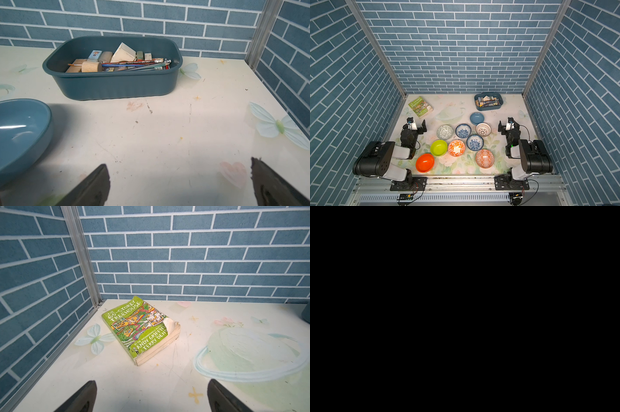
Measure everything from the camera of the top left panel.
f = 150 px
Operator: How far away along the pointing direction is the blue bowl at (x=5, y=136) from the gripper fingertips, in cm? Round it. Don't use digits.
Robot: nine centimetres
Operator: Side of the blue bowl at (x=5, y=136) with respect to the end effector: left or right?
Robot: left
